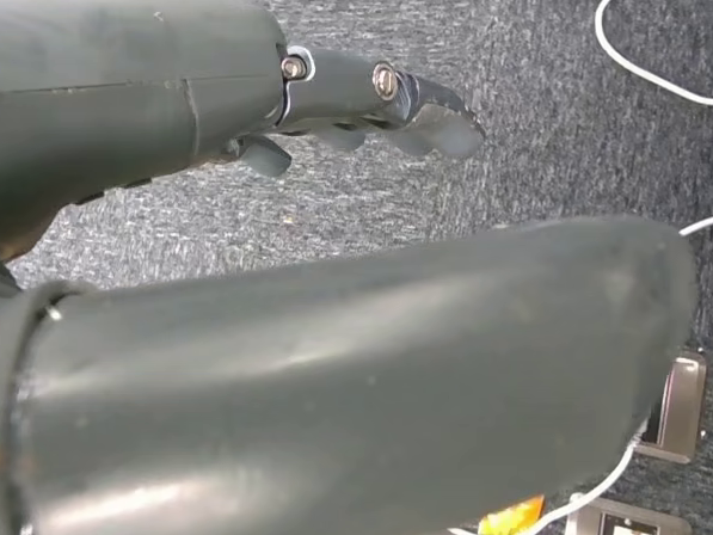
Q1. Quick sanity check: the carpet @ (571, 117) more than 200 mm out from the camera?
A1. yes

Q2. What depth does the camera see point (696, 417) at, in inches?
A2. around 15.7 in

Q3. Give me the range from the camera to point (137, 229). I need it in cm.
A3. around 58.3 cm

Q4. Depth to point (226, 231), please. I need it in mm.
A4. around 546 mm

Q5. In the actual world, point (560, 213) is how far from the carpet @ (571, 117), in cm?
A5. around 8.8 cm

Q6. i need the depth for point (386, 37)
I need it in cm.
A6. around 53.1 cm

